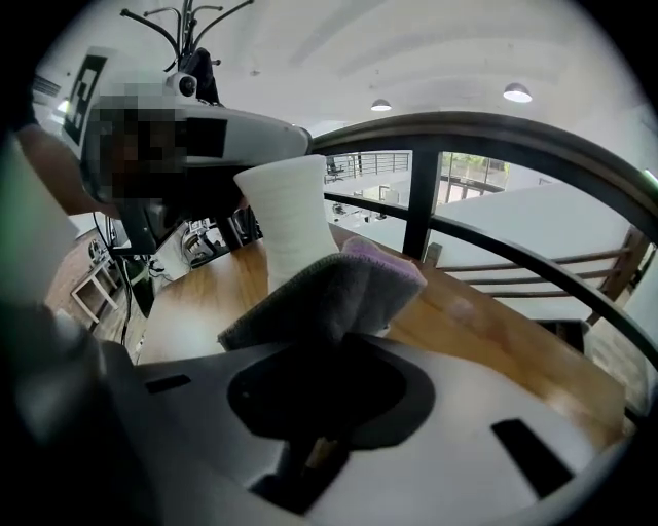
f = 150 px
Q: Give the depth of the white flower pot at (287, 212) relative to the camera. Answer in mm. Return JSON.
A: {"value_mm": 90}
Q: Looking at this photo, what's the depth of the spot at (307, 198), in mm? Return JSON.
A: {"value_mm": 91}
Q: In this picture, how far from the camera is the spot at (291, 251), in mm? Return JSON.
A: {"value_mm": 103}
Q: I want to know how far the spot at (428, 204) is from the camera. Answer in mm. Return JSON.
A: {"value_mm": 322}
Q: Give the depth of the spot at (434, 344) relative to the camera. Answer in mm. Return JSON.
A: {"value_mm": 175}
